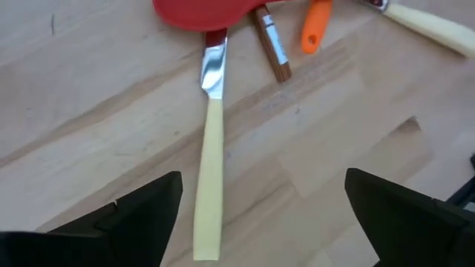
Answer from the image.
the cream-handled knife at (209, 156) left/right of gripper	Left.
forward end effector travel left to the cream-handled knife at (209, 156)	1.9 inches.
